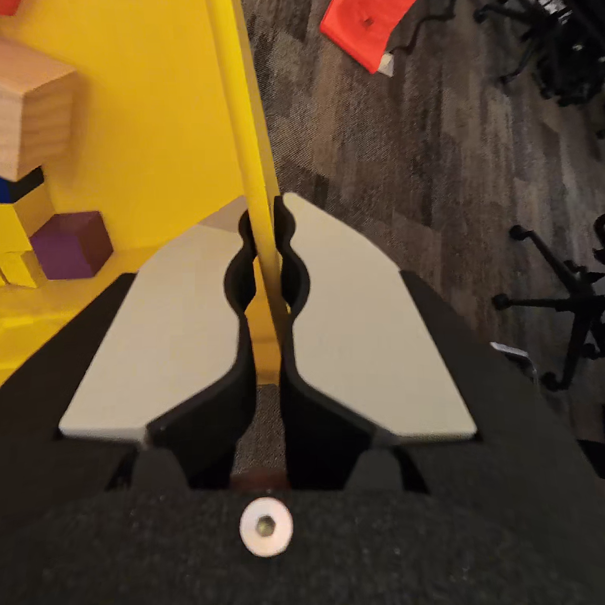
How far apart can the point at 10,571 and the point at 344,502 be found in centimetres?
3.8

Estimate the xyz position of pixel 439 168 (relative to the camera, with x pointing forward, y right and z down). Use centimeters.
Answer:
(177.0, 57.4, -59.1)

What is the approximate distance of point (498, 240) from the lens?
191.1 centimetres

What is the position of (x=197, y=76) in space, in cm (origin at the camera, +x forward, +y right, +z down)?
(15.4, -4.2, -9.2)

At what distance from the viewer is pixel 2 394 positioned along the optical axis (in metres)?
0.068

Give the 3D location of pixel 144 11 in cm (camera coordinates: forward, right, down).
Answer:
(13.9, -6.0, -11.1)

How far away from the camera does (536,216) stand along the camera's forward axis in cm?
212.5

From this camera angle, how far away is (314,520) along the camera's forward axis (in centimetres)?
5.5

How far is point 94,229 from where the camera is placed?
0.608 feet

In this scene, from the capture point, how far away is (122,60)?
0.149m

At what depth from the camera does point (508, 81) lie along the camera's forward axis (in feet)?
7.088

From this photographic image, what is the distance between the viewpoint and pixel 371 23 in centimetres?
147.3

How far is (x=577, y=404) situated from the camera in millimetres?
1996
